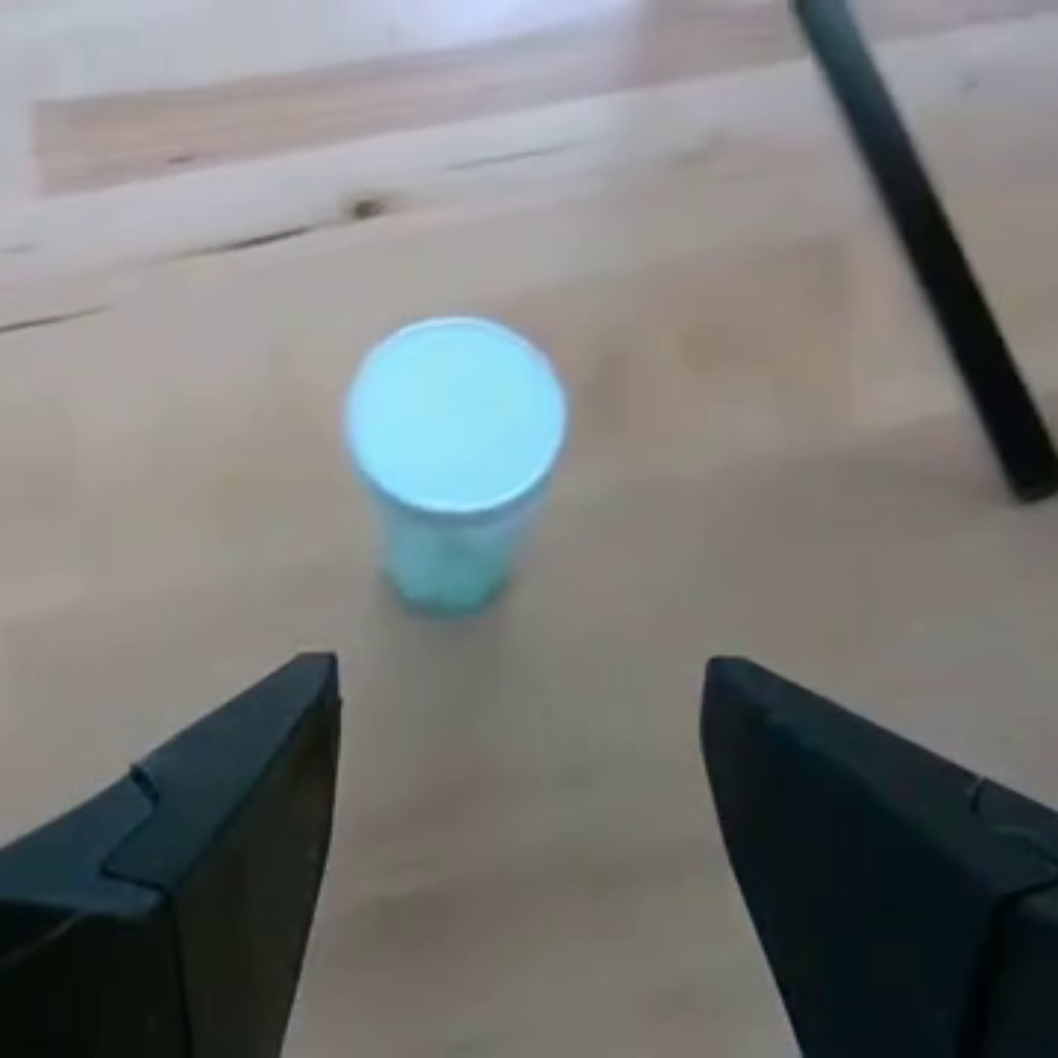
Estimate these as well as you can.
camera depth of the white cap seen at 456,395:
11.5 centimetres.
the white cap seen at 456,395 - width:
2.6 centimetres.
